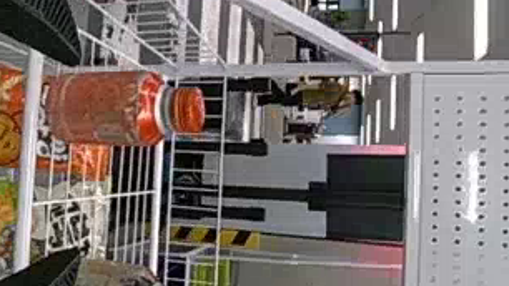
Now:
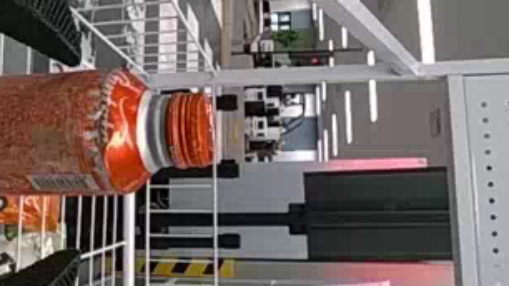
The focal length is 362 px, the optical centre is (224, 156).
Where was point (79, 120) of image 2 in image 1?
[122, 101]
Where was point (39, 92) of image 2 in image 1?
[101, 84]
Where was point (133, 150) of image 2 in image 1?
[152, 119]
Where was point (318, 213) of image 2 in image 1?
[338, 192]
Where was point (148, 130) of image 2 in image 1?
[161, 108]
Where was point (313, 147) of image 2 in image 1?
[356, 132]
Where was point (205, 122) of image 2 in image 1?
[194, 105]
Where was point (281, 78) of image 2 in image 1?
[278, 71]
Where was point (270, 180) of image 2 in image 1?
[295, 159]
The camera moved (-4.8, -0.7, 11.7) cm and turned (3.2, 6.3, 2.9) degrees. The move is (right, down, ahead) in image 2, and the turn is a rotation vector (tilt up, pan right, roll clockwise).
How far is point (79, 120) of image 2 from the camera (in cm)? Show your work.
Match in image 1: (122, 101)
Lens distortion: small
Without the rotation = (122, 101) rotated by (-3.2, -6.3, -2.9) degrees = (76, 126)
Shift in y = 126 - 120 = 6 px, too small to triangulate
Depth by eye ~ 16.0 cm
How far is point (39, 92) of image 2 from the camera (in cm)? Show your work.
Match in image 1: (101, 84)
Lens distortion: small
Without the rotation = (101, 84) rotated by (-3.2, -6.3, -2.9) degrees = (53, 110)
Shift in y = 110 - 92 = 18 px
Pixels from centre = 110 - 156 = -46 px
Depth = (focal length * move down - pixels from centre * move ahead) / shift = (362 * (-0.7) - (-46) * 11.7) / 18 = (-253.4 - (-538.2)) / 18 = 284.8 / 18 = 15.8 cm
